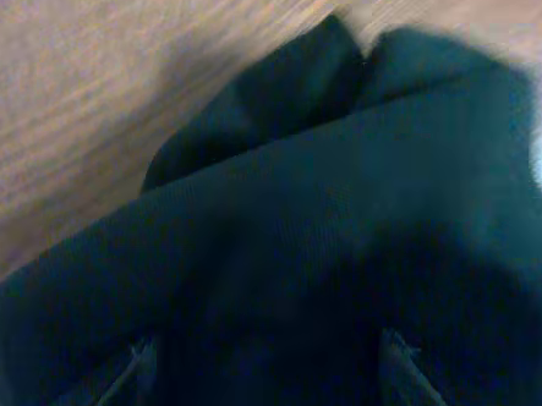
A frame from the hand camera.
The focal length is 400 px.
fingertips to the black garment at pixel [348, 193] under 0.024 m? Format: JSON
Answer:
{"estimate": false}
